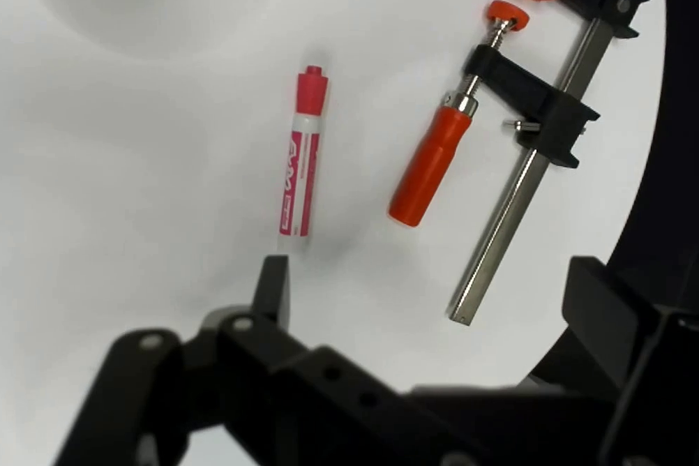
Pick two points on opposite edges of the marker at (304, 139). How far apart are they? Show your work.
True span: about 10.7 cm
Edge pixels: (293, 236), (314, 65)
Span in the image = sqrt((314 - 293)^2 + (236 - 65)^2) = 172 px
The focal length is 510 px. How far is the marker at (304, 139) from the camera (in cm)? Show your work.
Depth = focal length * true span / span in the image = 510 * 10.7 / 172 = 31.7 cm
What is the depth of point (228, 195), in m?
0.319
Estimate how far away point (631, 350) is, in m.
0.125
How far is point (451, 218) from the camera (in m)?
0.367
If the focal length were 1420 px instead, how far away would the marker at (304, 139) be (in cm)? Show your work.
Depth = focal length * true span / span in the image = 1420 * 10.7 / 172 = 88.3 cm
